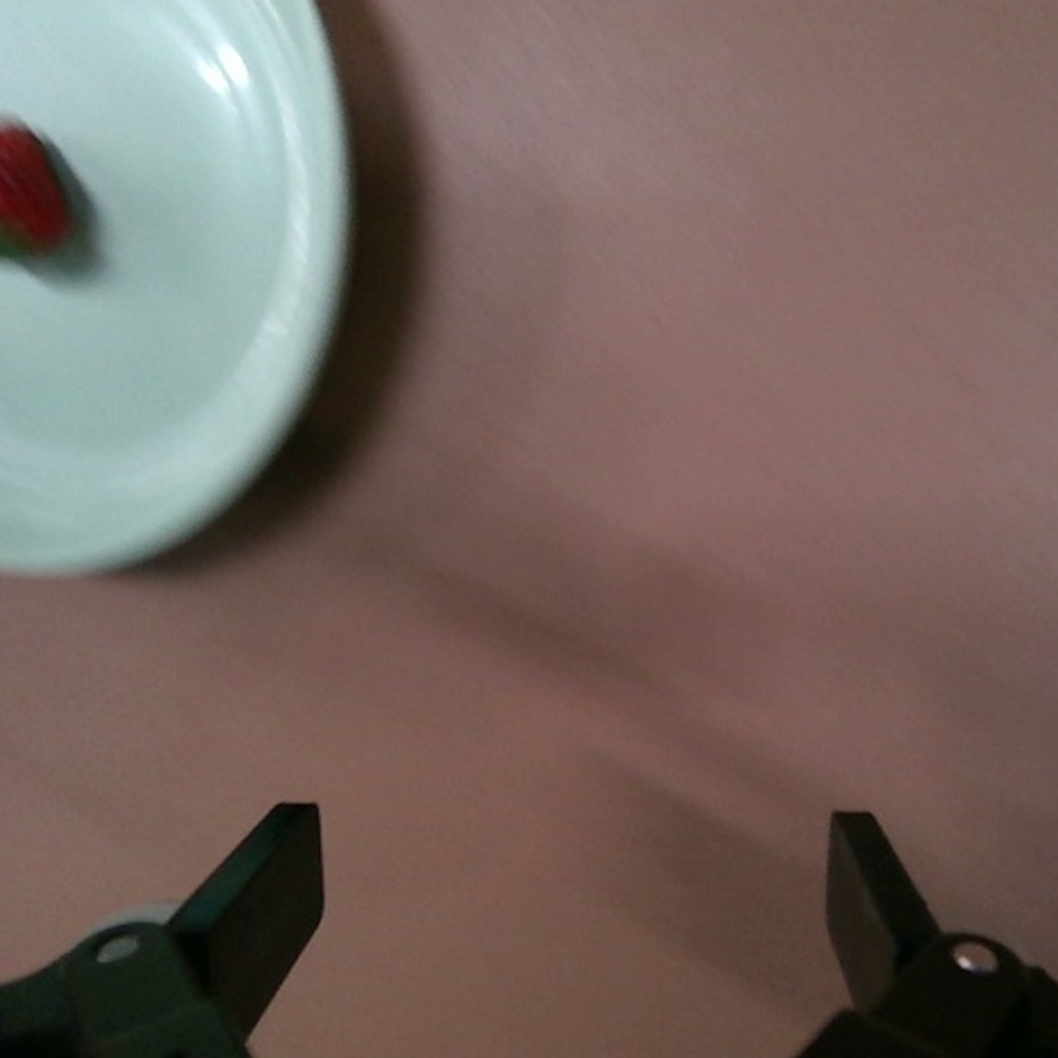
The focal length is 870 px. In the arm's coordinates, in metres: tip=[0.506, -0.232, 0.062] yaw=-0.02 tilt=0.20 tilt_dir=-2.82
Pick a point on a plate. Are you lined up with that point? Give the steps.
Plate: at (159, 368)
Going straight down, the gripper lands at: (638, 729)
Gap right in the picture: about -0.129 m
Gap up in the picture: about 0.097 m
Picture right, in the arm's axes = (cos(yaw), sin(yaw)) = (cos(-0.02), sin(-0.02)) = (1.000, -0.020)
Picture up, in the arm's axes = (-sin(yaw), cos(yaw)) = (0.020, 1.000)
Move = gap right * picture right + gap up * picture up = -0.129 * (1.000, -0.020) + 0.097 * (0.020, 1.000) = (-0.127, 0.100) m
New position = tip + move = (0.506, -0.232) + (-0.127, 0.100) = (0.379, -0.132) m
Length of the move = sqrt((-0.127)^2 + 0.100^2) = 0.162 m
Lined up (within 0.02 m)? 0.162 >= 0.02, so no
